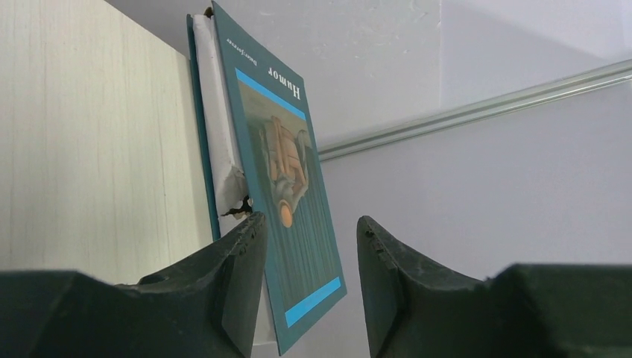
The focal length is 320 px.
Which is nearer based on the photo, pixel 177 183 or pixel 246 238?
pixel 246 238

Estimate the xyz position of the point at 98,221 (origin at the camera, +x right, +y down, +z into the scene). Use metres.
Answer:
(-0.106, 0.020, 0.156)

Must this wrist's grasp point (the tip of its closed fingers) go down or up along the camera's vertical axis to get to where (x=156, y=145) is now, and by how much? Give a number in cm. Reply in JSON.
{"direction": "up", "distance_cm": 4.1}

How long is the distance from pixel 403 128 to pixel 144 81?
59.8 centimetres

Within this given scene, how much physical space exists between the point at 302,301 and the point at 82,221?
167 mm

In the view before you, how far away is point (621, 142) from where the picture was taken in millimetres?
599

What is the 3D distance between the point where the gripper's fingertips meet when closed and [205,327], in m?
0.086

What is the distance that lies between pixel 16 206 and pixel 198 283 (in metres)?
0.111

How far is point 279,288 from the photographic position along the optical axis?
230mm

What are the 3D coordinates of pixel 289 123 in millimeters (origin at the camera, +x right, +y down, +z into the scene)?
(-27, -60, 334)

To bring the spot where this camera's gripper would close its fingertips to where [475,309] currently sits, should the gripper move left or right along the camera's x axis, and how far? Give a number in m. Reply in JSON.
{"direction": "right", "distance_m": 0.025}

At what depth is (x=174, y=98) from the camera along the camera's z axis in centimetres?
23.1

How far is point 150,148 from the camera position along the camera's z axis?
0.199 metres

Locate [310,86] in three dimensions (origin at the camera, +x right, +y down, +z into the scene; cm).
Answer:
(-0.9, -15.6, 52.9)

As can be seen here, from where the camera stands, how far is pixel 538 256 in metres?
0.609

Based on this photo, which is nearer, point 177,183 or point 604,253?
point 177,183

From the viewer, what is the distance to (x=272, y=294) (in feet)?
0.715

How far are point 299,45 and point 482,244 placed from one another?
0.519 metres

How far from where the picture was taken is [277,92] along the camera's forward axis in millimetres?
325

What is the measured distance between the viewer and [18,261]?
123mm

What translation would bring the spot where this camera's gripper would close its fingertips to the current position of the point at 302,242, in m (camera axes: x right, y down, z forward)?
(-0.010, 0.037, 0.137)

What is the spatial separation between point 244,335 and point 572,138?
75.4cm

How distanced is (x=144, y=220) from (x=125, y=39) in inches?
4.51

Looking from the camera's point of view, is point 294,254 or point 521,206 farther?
point 521,206

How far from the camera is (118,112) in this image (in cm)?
18.2

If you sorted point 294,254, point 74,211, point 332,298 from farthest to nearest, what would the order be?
1. point 332,298
2. point 294,254
3. point 74,211

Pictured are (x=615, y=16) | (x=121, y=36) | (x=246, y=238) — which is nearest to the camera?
(x=246, y=238)
